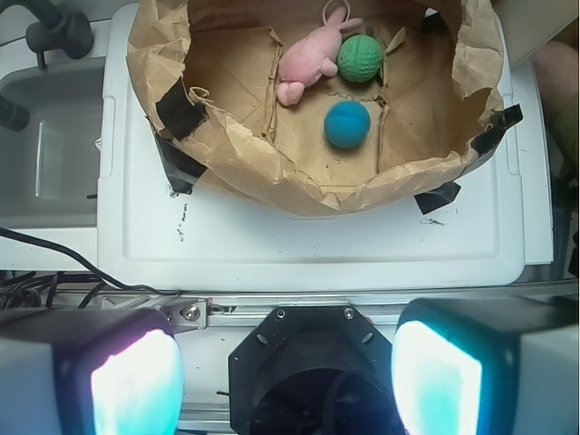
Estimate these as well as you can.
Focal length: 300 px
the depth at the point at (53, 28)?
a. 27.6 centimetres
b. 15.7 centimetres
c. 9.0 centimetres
a

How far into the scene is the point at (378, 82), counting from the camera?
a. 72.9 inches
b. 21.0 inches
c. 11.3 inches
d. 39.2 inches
c

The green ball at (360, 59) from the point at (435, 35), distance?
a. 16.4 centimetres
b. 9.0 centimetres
b

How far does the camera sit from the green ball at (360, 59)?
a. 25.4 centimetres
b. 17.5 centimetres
a

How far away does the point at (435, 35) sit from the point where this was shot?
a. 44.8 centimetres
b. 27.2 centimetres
b

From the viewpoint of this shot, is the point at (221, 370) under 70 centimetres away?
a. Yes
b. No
a

